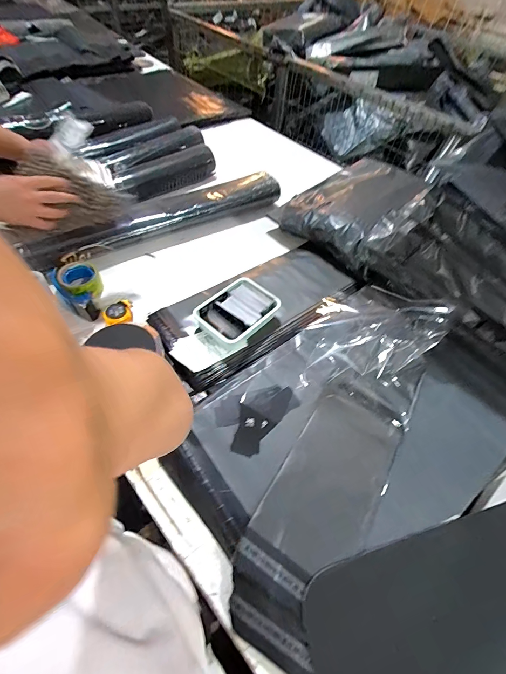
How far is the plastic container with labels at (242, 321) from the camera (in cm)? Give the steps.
Endpoints: (263, 287), (212, 340)
Physical span: about 16.3 cm
Span in pixels = sqrt((263 - 212)^2 + (340 - 287)^2) = 74 px
Focal length: about 320 px
Distance from the camera = focal length * physical span / span in pixels = 320 * 16.3 / 74 = 70.5 cm
